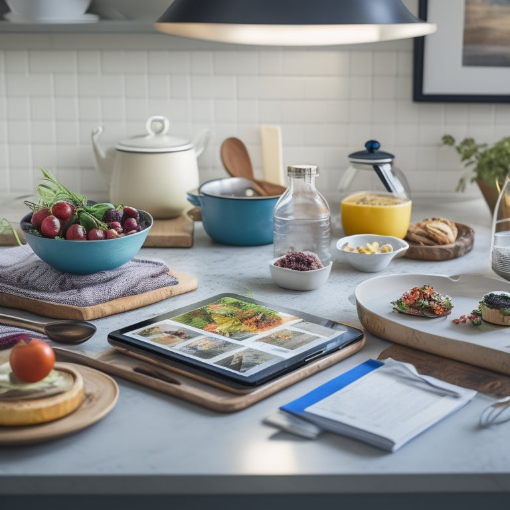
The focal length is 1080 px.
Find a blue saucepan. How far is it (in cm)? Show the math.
Location: (235, 212)
Edge pixels: (189, 191), (272, 232)
Apparent size = sqrt((272 - 189)^2 + (232 - 191)^2) = 93 px
Real size ≈ 15.3 cm
Depth = focal length * real size / apparent size = 1080 * 15.3 / 93 = 177.7 cm
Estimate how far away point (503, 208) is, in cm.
170.0
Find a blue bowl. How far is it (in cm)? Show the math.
Location: (87, 250)
Edge pixels: (34, 251), (141, 246)
Apparent size = sqrt((141 - 34)^2 + (251 - 246)^2) = 107 px
Real size ≈ 15.2 cm
Depth = focal length * real size / apparent size = 1080 * 15.2 / 107 = 153.4 cm
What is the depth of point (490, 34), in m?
2.026
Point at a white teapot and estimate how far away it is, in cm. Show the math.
Location: (151, 169)
Edge pixels: (95, 163), (198, 172)
Apparent size = sqrt((198 - 95)^2 + (172 - 163)^2) = 103 px
Real size ≈ 17.9 cm
Depth = focal length * real size / apparent size = 1080 * 17.9 / 103 = 187.7 cm
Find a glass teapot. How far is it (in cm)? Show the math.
Location: (374, 194)
Edge pixels: (365, 143), (382, 235)
Apparent size = sqrt((382 - 365)^2 + (235 - 143)^2) = 94 px
Real size ≈ 15.5 cm
Depth = focal length * real size / apparent size = 1080 * 15.5 / 94 = 178.1 cm
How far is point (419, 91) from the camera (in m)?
2.055
